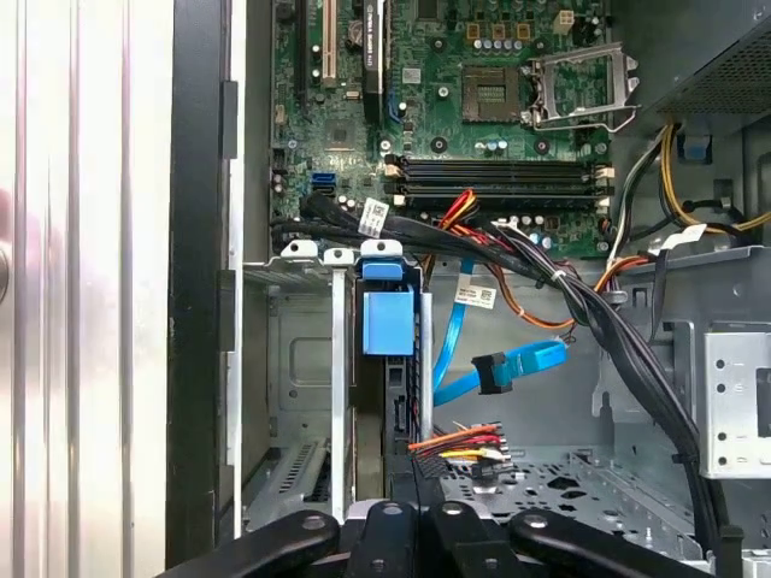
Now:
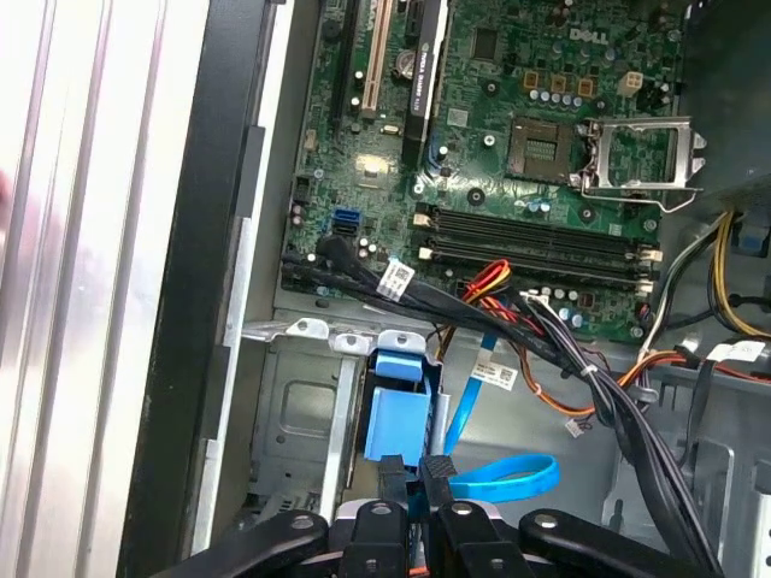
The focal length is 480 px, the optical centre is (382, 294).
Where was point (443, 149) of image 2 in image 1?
[403, 105]
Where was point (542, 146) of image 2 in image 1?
[492, 90]
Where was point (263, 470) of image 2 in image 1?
[281, 425]
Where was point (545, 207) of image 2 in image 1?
[502, 145]
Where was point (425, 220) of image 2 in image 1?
[395, 171]
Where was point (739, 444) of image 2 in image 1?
[697, 317]
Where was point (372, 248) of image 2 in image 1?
[351, 203]
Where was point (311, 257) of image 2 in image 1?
[296, 219]
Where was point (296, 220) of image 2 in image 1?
[278, 189]
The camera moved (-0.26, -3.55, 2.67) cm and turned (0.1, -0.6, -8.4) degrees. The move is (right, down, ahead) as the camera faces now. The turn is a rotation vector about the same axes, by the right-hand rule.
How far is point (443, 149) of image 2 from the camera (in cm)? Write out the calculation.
Same point in image 1: (403, 105)
Lens distortion: small
With the camera's turn undone = (403, 105) rotated by (-0.1, 0.6, 8.4) degrees = (435, 111)
Shift in y = 111 - 149 = -38 px
Pixels from centre = 111 - 294 = -183 px
Depth = (focal length * move down - pixels from centre * move ahead) / shift = (480 * (-3.55) - (-183) * 2.67) / (-38) = (-1704 - (-488.61)) / (-38) = -1215.39 / (-38) = 32.0 cm
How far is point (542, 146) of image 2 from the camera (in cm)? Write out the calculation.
Same point in image 1: (492, 90)
Lens distortion: small
With the camera's turn undone = (492, 90) rotated by (-0.1, 0.6, 8.4) degrees = (526, 109)
Shift in y = 109 - 146 = -37 px
Pixels from centre = 109 - 294 = -185 px
Depth = (focal length * move down - pixels from centre * move ahead) / shift = (480 * (-3.55) - (-185) * 2.67) / (-37) = (-1704 - (-493.95)) / (-37) = -1210.05 / (-37) = 32.7 cm
